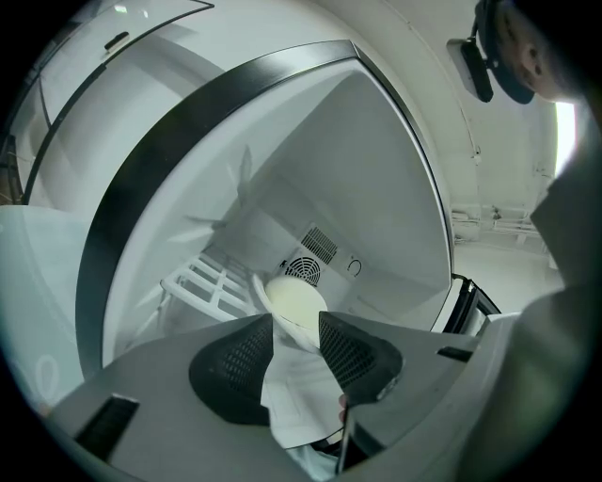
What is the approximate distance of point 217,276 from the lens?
0.428 ft

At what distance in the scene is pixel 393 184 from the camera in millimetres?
134

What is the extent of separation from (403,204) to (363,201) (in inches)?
2.29

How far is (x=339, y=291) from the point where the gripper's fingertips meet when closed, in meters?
0.261

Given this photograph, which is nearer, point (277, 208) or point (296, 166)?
point (296, 166)

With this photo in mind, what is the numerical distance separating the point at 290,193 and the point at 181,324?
0.339m

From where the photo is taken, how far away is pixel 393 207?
162 millimetres

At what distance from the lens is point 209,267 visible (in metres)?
0.130

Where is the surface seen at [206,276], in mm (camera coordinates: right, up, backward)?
(-91, -34, -120)

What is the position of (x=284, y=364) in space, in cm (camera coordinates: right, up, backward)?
(-4.5, -33.4, -31.1)

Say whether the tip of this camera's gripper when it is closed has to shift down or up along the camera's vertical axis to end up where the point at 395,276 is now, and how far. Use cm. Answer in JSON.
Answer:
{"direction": "down", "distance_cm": 3.1}

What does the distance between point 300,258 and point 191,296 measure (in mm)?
221

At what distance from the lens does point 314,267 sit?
0.984 feet

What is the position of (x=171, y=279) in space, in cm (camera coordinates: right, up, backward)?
(-8.7, -2.5, -7.4)

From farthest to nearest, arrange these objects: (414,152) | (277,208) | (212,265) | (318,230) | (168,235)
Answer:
(318,230) → (277,208) → (212,265) → (414,152) → (168,235)

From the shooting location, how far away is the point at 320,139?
0.134m

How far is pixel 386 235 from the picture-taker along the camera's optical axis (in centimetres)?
22.6

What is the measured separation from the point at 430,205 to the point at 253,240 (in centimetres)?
26.1

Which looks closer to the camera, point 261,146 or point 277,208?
point 261,146

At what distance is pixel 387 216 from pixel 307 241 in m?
0.158

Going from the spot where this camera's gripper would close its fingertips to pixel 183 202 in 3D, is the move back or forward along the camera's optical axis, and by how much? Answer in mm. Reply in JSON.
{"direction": "back", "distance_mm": 65}

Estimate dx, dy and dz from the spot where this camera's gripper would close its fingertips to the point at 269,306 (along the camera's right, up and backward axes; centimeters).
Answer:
(-3.8, -0.9, -1.7)

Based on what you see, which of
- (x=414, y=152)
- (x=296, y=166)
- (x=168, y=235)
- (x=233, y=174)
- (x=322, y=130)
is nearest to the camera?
(x=168, y=235)

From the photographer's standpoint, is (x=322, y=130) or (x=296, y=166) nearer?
(x=322, y=130)

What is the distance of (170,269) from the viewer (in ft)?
0.237

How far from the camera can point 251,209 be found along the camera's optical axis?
23.9cm
